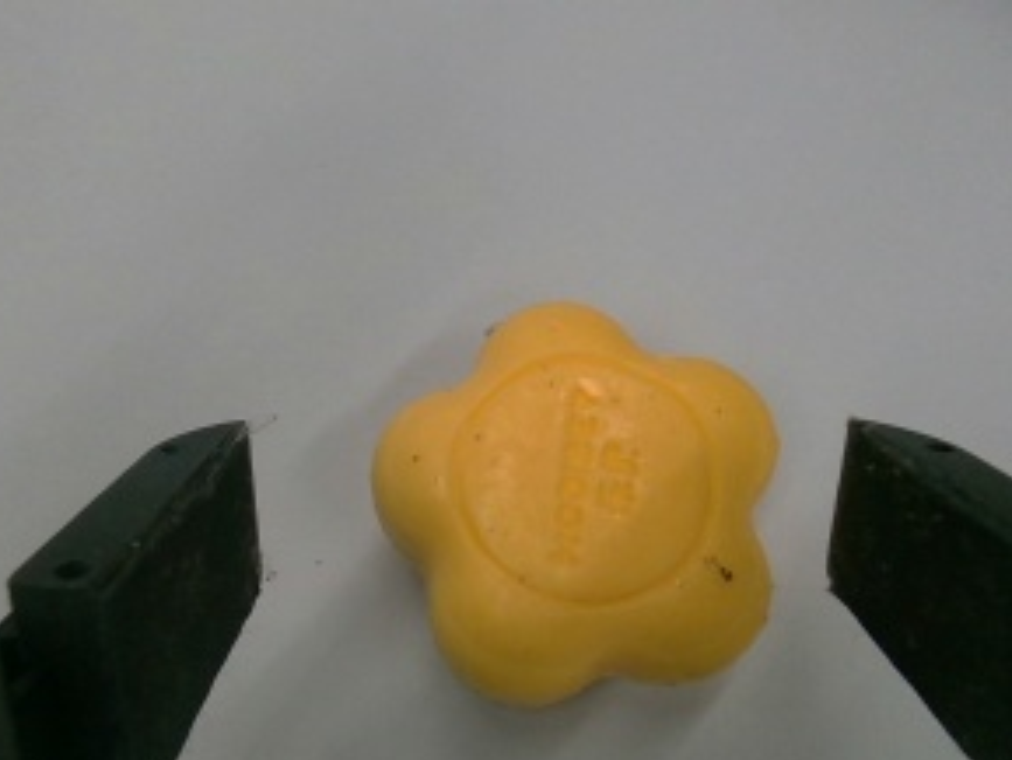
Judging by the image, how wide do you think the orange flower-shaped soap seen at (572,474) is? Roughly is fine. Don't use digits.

six centimetres

